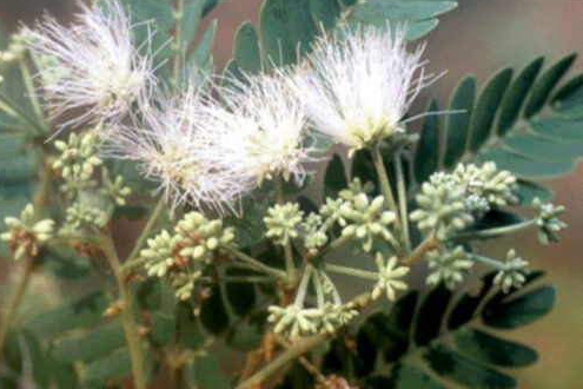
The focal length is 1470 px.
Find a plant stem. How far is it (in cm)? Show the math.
Pixel: (403, 203)
Edges: (397, 151), (408, 252)
Size in pixels = √((408 - 397)² + (252 - 151)²) = 102 px
Physical size ≈ 2.0 cm
Distance from the camera = focal length × physical size / size in pixels = 1470 × 2.0 / 102 = 28.8 cm
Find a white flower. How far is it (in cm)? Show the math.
Pixel: (360, 85)
Edges: (309, 116), (423, 47)
Size in pixels = √((423 - 309)² + (116 - 47)²) = 133 px
Physical size ≈ 2.7 cm
Distance from the camera = focal length × physical size / size in pixels = 1470 × 2.7 / 133 = 29.8 cm
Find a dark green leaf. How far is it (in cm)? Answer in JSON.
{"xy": [297, 5], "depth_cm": 32.0}
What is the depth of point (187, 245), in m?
0.294
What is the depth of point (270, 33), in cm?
31.9
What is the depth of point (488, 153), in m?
0.327
